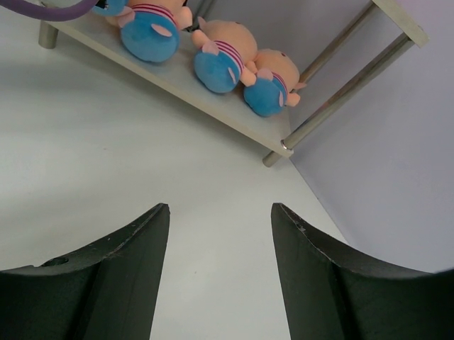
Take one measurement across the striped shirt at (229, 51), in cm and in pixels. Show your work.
Physical size ≈ 6.4 cm
Edge pixels: (220, 40), (243, 68)
Apparent size = sqrt((243 - 220)^2 + (68 - 40)^2) = 36 px
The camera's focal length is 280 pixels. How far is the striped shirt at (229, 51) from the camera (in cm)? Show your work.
Depth = focal length * physical size / apparent size = 280 * 6.4 / 36 = 49.8 cm
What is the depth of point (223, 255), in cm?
41.4
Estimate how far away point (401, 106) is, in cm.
53.5
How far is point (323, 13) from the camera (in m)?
0.601
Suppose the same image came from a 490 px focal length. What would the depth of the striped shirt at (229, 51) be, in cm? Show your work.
Depth = focal length * physical size / apparent size = 490 * 6.4 / 36 = 87.1 cm
